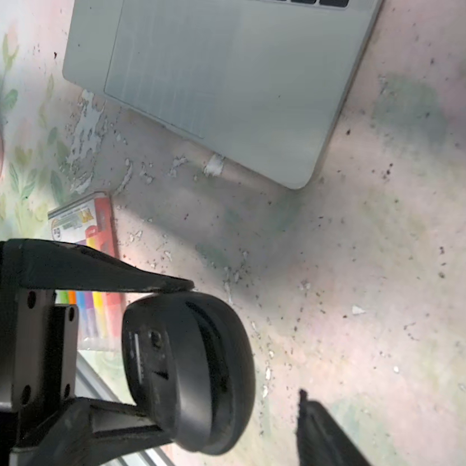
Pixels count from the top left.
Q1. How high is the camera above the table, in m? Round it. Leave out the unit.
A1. 0.21

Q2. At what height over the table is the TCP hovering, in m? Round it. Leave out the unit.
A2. 0.15

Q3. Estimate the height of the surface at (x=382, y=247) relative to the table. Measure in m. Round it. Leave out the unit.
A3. 0.00

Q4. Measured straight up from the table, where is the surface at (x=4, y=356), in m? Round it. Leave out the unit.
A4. 0.15

